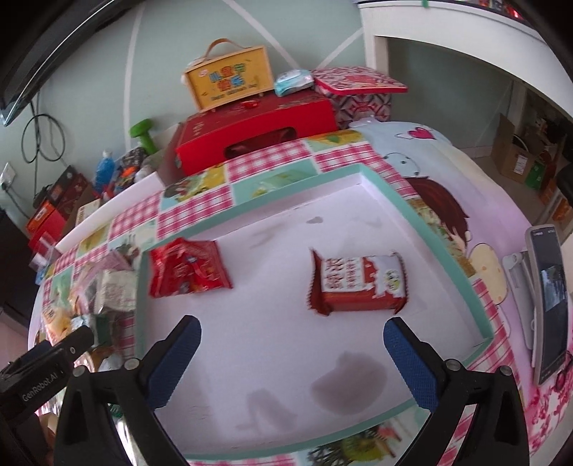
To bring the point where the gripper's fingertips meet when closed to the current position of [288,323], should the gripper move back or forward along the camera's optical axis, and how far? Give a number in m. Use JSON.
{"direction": "forward", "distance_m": 0.051}

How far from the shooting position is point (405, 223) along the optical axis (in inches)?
7.87

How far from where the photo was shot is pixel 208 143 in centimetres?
37.5

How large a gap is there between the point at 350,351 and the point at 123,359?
0.829 feet

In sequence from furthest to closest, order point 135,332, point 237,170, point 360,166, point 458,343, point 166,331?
point 237,170 > point 360,166 > point 166,331 > point 135,332 > point 458,343

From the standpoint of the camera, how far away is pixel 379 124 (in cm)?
34.1

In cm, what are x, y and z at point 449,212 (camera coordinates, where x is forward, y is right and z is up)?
(20.3, 18.3, 4.7)

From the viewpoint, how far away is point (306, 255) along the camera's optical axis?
0.215 metres

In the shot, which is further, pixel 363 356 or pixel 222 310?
pixel 222 310

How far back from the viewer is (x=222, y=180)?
11.92 inches

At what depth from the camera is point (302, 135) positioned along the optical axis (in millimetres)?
407

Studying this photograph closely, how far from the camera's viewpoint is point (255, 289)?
0.672 ft

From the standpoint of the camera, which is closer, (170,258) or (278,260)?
(170,258)

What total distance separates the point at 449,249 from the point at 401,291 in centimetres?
9.1

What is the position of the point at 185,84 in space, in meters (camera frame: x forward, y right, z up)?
(0.361, -0.247, 0.399)

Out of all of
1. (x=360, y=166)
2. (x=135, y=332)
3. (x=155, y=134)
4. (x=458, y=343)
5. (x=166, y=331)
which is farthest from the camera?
(x=155, y=134)

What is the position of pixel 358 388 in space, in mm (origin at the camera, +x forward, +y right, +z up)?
(138, 51, -102)

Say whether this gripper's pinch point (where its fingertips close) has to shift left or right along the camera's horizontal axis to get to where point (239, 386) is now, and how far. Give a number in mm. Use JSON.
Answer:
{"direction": "left", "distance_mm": 44}

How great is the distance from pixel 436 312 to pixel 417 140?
0.290 m

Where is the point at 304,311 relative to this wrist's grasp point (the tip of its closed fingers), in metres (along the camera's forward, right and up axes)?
(0.054, 0.011, -0.013)

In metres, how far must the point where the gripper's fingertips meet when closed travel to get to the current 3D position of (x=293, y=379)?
0.067

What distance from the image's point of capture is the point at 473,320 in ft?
0.422

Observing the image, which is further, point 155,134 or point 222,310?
point 155,134

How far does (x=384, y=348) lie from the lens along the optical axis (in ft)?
0.493

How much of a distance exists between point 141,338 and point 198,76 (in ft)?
1.774

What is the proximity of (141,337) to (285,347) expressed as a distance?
0.146 meters

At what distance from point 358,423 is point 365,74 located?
2.160 ft
